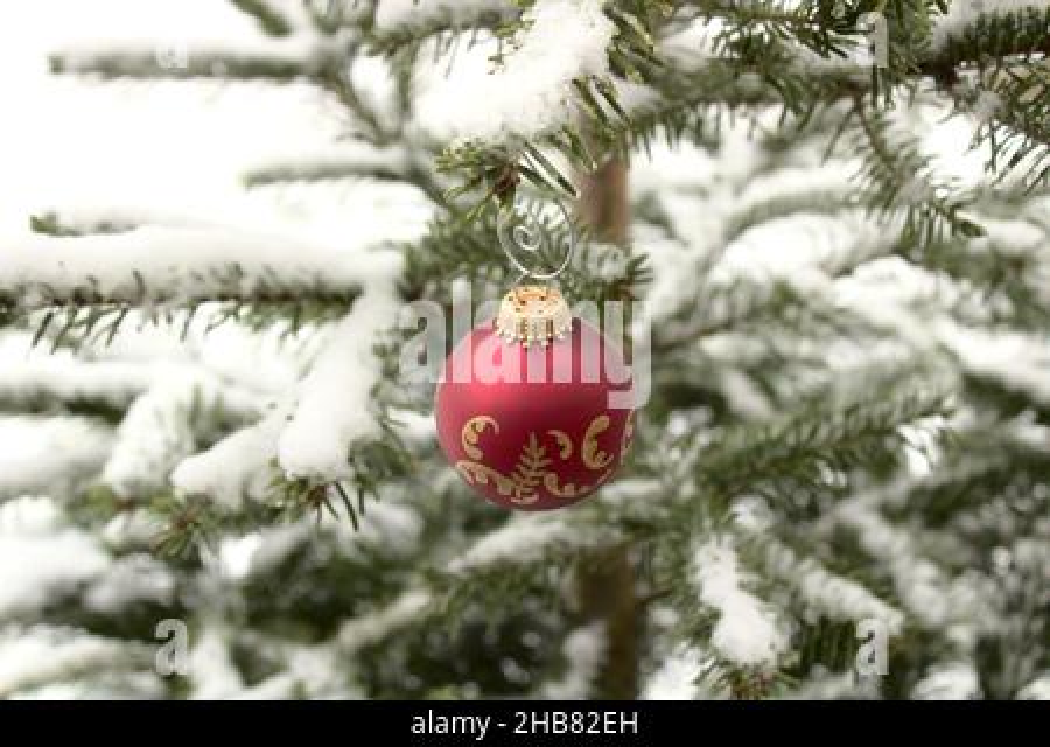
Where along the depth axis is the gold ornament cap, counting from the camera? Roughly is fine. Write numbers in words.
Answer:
sixty centimetres
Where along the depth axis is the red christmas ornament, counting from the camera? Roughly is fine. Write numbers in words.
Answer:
sixty centimetres
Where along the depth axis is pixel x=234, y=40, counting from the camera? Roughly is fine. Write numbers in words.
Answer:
eighty-one centimetres
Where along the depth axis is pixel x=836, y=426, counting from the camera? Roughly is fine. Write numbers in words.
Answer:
seventy-six centimetres
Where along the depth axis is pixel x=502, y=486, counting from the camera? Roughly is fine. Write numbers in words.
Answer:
sixty-one centimetres
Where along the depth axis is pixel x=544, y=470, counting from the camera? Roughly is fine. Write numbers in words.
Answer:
sixty-one centimetres
